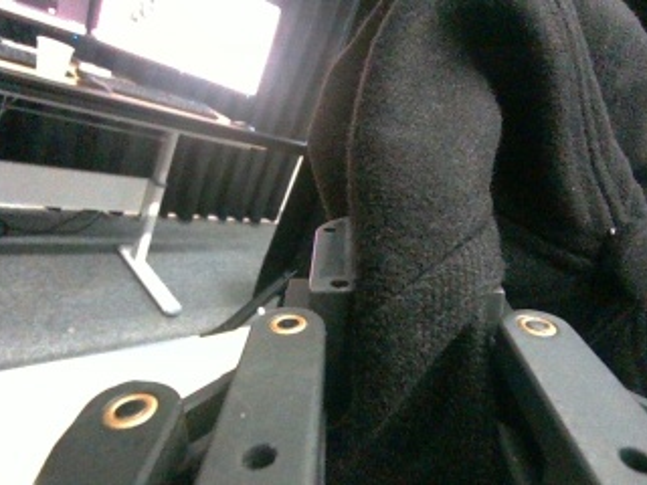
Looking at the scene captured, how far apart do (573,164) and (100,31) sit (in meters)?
1.582

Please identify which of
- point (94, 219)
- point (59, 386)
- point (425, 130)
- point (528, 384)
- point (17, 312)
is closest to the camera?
point (528, 384)

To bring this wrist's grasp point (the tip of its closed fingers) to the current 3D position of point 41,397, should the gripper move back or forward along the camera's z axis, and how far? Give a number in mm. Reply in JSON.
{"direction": "forward", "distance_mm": 359}

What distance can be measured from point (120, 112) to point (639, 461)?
1168 mm

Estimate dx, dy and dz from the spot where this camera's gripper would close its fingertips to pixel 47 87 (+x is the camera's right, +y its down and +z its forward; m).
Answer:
(-0.593, -0.331, 0.826)

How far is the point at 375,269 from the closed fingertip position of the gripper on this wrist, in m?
0.035

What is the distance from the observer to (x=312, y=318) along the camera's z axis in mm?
77

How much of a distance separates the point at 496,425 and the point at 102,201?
1.858 meters

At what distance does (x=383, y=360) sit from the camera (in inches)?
2.90

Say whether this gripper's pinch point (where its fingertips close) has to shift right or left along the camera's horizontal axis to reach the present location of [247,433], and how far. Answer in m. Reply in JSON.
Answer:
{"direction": "left", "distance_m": 0.025}

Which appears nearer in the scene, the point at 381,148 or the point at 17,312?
the point at 381,148

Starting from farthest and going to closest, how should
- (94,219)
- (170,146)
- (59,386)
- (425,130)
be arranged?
(94,219) → (170,146) → (59,386) → (425,130)

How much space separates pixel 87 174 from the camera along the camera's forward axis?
1.629 meters

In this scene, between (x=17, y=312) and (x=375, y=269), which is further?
(x=17, y=312)

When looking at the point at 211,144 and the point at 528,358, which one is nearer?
the point at 528,358

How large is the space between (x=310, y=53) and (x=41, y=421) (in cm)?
213.8

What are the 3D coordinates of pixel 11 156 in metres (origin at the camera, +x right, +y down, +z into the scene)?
(-1.188, -0.328, 1.713)

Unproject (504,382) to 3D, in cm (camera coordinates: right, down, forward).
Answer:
(3.1, 2.4, 7.3)

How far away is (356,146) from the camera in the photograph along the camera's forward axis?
8.3cm

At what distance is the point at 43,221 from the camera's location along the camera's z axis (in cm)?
193.7

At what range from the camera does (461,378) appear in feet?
0.240

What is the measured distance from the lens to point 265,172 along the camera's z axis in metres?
2.601

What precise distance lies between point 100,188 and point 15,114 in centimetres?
40.1

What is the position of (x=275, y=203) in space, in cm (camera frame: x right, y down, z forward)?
(-29.3, -24.8, 277.7)

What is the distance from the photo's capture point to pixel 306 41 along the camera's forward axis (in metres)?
2.187

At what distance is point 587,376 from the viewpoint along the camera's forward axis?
60 mm
